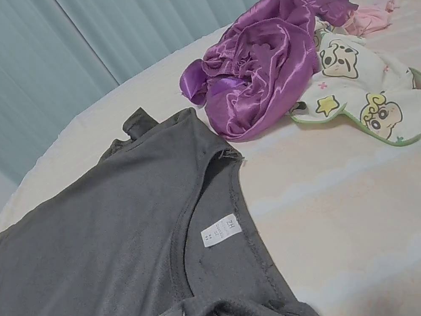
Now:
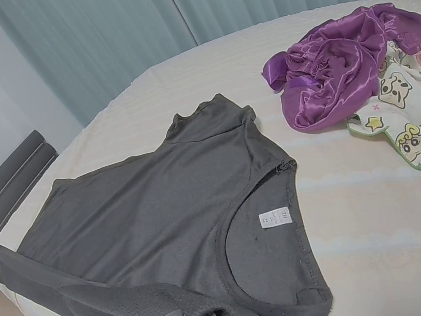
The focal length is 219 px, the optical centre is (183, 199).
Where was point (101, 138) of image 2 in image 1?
[26, 201]
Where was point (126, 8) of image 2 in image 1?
[45, 59]
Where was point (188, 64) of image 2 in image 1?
[110, 104]
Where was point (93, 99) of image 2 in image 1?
[26, 159]
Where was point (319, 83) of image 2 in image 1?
[246, 80]
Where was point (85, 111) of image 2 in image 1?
[18, 170]
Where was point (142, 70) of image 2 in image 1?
[70, 120]
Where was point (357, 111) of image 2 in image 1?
[301, 98]
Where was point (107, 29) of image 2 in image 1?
[28, 84]
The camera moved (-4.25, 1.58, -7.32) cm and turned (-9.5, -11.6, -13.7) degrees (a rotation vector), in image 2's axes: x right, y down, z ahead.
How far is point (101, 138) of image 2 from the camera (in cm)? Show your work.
Match in image 1: (26, 201)
Lens distortion: too large to triangulate
Depth ≈ 71.5 cm
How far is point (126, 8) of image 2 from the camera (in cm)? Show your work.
Match in image 1: (45, 59)
Lens distortion: too large to triangulate
Depth ≈ 128.4 cm
